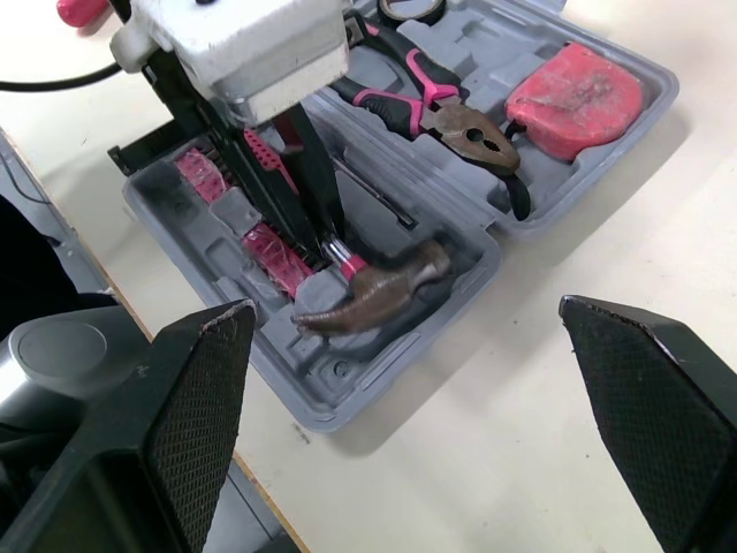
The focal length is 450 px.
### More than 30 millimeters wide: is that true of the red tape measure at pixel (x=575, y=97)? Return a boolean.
True

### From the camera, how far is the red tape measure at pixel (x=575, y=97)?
Its depth is about 222 millimeters.

